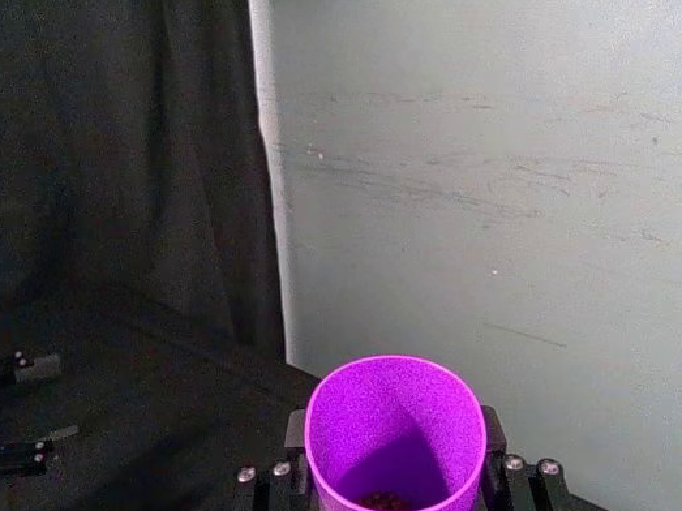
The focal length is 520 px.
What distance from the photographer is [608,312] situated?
0.652 metres

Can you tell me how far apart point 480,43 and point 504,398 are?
0.527 m

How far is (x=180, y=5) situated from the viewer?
0.789 m

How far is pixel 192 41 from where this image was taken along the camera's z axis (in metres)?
0.809

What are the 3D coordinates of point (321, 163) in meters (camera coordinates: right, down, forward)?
(-0.033, -0.157, 0.872)

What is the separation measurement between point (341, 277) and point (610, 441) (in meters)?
0.494

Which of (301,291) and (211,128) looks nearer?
(211,128)

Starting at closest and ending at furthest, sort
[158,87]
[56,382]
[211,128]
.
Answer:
[56,382] → [158,87] → [211,128]

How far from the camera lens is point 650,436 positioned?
67.6cm

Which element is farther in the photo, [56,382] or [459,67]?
[459,67]

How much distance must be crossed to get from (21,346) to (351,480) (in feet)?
2.242

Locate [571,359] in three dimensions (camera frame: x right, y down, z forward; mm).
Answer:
(322, 144, 707)

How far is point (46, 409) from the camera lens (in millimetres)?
577

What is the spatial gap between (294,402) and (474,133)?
41.6 cm

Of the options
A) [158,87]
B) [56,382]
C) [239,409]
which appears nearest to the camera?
[239,409]

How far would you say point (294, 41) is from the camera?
2.699ft

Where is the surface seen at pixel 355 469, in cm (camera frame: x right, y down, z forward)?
(0.5, 7.1, 17.2)

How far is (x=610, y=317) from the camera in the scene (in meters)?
0.653

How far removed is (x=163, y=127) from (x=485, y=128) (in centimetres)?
51.0

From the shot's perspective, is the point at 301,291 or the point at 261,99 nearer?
the point at 261,99

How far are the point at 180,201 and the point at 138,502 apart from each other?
1.778 feet

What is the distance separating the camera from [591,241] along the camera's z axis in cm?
63.4

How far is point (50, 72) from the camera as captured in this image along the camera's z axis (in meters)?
0.735
